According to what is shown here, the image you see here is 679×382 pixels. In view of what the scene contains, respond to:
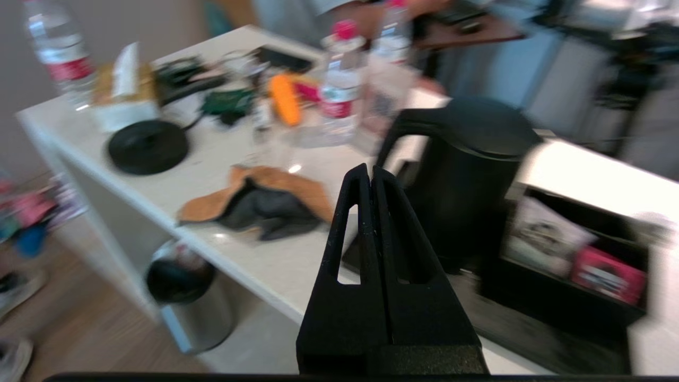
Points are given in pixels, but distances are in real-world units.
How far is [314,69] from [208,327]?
0.891 m

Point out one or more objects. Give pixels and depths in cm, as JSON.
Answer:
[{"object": "kettle", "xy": [467, 175], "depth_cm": 38.4}]

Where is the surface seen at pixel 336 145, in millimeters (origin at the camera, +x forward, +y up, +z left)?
(640, 94, 6)

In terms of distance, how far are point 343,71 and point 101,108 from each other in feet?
1.371

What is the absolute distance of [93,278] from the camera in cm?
145.2

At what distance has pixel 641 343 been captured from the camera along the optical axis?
405 mm

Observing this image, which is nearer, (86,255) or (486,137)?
(486,137)

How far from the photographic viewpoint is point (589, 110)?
1663 mm

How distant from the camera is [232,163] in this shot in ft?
1.946

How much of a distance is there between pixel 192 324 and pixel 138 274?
0.228 metres

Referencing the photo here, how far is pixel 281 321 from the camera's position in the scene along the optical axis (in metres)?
1.303

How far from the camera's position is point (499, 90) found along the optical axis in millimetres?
2086

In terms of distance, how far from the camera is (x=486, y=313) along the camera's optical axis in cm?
41.6

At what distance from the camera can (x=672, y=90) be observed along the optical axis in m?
1.540

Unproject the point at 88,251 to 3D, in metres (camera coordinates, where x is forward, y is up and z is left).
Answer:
(1.532, -0.251, 1.130)

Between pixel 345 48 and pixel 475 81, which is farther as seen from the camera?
pixel 475 81

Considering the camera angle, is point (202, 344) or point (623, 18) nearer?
point (202, 344)

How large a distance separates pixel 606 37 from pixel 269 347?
1.928 meters
